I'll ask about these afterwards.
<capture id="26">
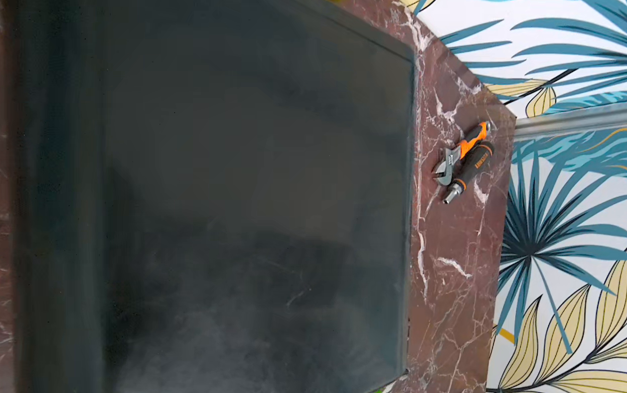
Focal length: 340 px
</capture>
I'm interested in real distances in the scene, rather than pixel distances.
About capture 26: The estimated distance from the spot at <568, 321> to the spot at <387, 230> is 0.673m.
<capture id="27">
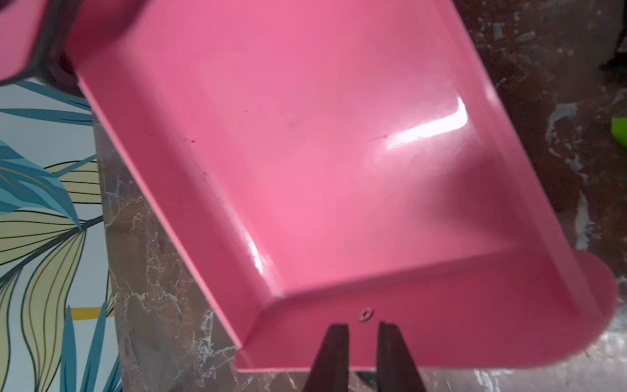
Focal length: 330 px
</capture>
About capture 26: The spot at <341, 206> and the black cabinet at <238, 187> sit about 0.056m from each other.
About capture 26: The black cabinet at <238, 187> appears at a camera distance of 0.142m.
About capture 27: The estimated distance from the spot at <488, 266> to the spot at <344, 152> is 0.072m.
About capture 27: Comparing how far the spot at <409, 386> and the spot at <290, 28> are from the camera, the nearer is the spot at <409, 386>.
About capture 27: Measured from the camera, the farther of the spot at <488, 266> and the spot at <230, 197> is the spot at <230, 197>.
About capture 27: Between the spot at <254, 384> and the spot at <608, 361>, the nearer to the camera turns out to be the spot at <608, 361>.
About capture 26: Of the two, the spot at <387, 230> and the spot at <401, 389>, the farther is the spot at <401, 389>.
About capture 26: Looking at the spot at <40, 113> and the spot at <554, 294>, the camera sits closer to the spot at <40, 113>.
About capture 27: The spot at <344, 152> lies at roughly 0.141m from the camera.
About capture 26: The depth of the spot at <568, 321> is 0.614m.
